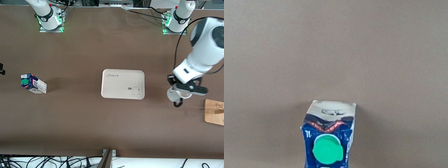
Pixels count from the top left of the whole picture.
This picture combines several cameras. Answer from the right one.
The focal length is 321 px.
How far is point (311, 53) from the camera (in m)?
0.550
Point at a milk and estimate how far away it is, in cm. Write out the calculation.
Position in the image: (327, 157)
Edges: (305, 144), (350, 147)
Span in the image = sqrt((350 - 305)^2 + (147 - 144)^2) = 45 px
True span ≈ 5.3 cm
Distance = focal length * true span / span in the image = 321 * 5.3 / 45 = 37.8 cm
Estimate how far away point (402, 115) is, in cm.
55.1
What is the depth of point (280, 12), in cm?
54.6
